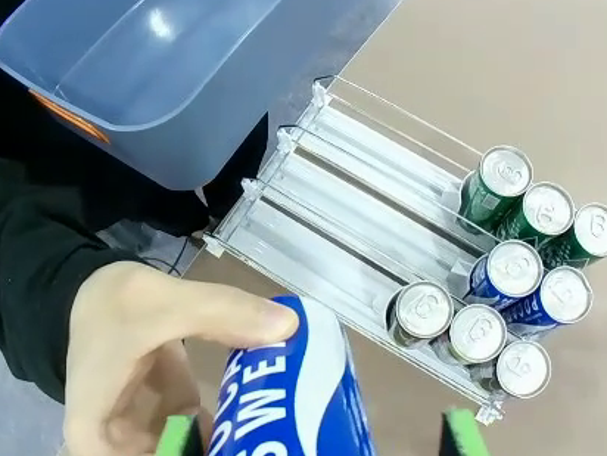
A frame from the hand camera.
1. For the spot at pixel (206, 5) and the spot at pixel (285, 350), which is farther from the camera?
The spot at pixel (206, 5).
2. For the spot at pixel (176, 8) and the spot at pixel (329, 124), which is farther from the camera?
The spot at pixel (329, 124).
3. For the spot at pixel (455, 208) and the spot at pixel (398, 14), which is farther from the camera?
The spot at pixel (398, 14).
4. Distance, the spot at pixel (329, 124) to the spot at pixel (206, 5)?
Roughly 24.1 cm.
5. what depth is the spot at pixel (506, 65) at
Roughly 65.8 cm.
6. What's the 3D distance the spot at pixel (285, 350) to the spot at pixel (398, 14)?
Roughly 64.5 cm.
